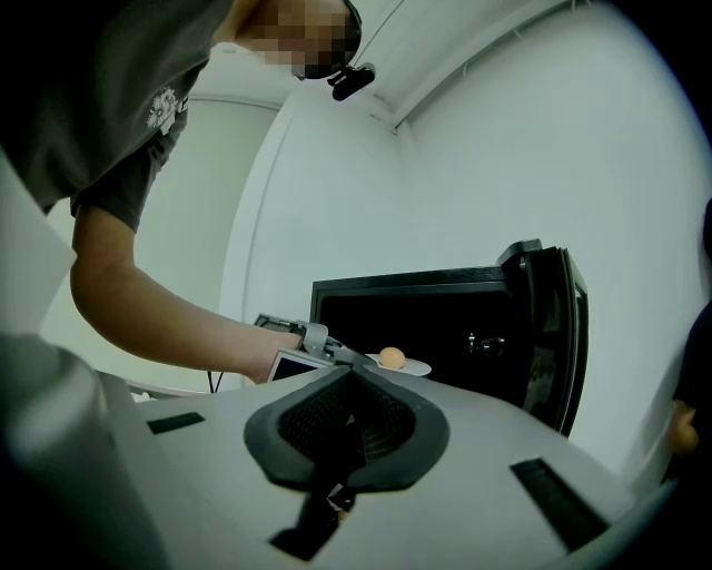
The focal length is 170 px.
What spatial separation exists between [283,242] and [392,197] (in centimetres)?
79.1

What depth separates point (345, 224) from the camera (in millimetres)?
873

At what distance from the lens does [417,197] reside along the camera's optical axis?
3.449 ft

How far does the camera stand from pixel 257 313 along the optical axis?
24.93 inches

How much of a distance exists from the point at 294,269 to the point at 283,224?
8.79 inches

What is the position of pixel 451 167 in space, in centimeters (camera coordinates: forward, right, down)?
(84.9, 59.1, -74.3)

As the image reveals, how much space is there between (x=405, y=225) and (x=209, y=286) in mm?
1238

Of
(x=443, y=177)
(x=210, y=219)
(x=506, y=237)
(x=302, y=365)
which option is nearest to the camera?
(x=302, y=365)

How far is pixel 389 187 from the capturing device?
107.5 cm

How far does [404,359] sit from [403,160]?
146.4cm

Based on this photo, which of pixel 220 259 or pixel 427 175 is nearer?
pixel 220 259

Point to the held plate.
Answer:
(416, 367)

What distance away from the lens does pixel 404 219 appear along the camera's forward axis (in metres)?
1.095

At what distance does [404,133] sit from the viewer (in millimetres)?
1149

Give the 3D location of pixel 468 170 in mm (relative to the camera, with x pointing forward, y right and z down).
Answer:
(754, 645, -663)

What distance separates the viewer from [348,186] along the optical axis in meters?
0.914

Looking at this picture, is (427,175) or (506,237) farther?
(427,175)

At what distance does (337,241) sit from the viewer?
2.756 ft
